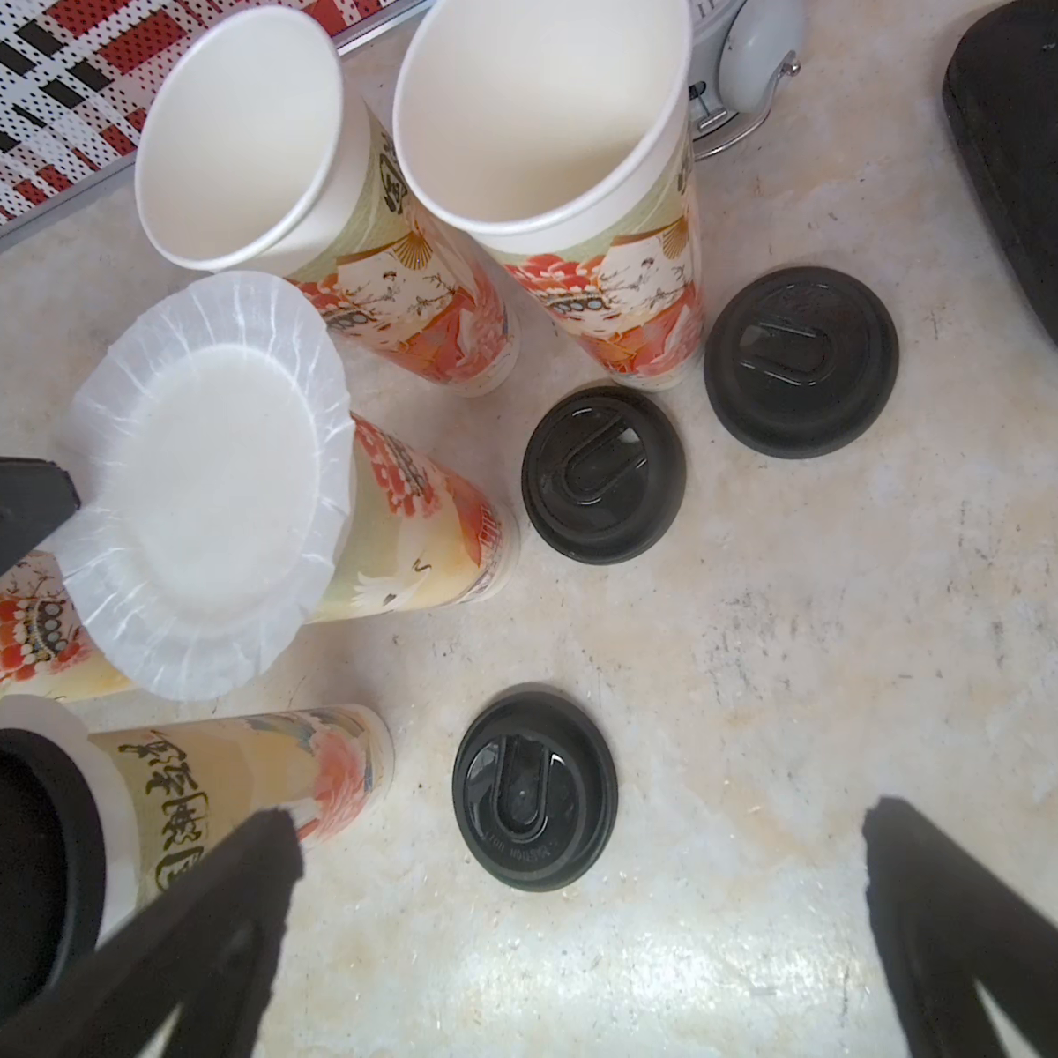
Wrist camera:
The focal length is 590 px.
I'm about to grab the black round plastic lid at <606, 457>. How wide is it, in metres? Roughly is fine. Probably around 0.09 metres.
